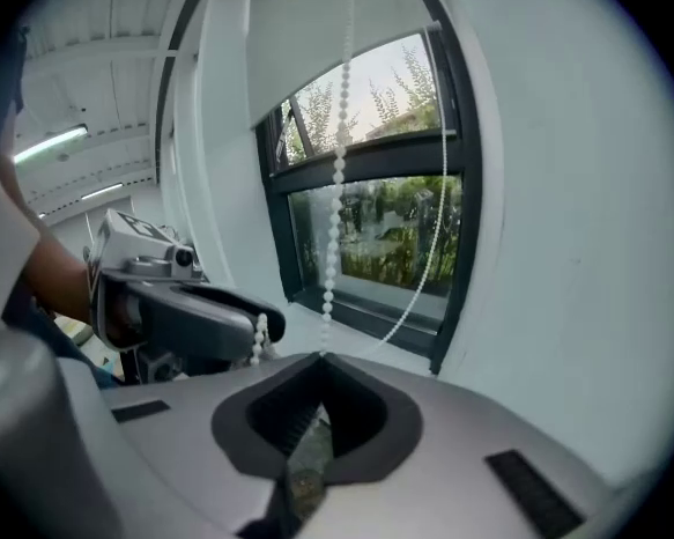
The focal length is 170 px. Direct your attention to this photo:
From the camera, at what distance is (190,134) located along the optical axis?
85.6cm

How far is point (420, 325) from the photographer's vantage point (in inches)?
25.53

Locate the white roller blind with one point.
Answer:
(300, 52)

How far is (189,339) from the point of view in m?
0.074

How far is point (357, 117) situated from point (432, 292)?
2.519 feet

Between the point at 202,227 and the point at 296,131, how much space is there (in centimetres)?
96.4

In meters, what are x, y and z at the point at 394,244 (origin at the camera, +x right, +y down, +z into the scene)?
(0.240, -0.102, 0.700)

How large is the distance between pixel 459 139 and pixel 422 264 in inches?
18.00

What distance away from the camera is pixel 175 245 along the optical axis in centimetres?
12.1

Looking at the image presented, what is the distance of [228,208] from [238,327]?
0.691m

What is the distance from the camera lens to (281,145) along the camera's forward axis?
68.0 centimetres

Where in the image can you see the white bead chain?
[340,165]

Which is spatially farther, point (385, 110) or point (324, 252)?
point (324, 252)

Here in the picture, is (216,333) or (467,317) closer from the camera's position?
(216,333)

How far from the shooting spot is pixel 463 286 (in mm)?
365

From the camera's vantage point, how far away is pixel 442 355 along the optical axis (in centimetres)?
45.7

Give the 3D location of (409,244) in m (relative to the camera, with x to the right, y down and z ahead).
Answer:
(0.289, -0.098, 0.661)

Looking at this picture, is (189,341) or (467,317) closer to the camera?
(189,341)

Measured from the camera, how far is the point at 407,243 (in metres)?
0.666
